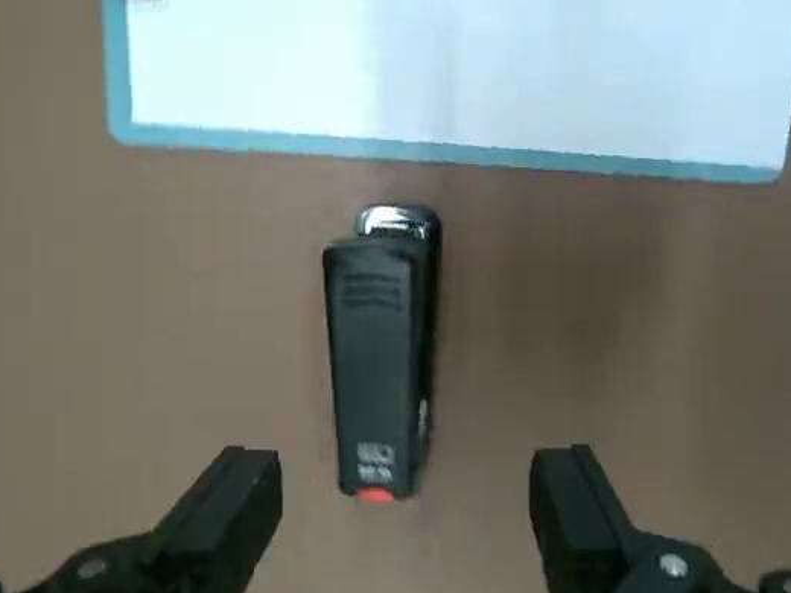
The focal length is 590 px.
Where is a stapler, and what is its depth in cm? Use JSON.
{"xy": [381, 355], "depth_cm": 21.4}
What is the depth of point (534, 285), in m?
0.281
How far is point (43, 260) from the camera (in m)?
0.282
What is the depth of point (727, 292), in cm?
28.0
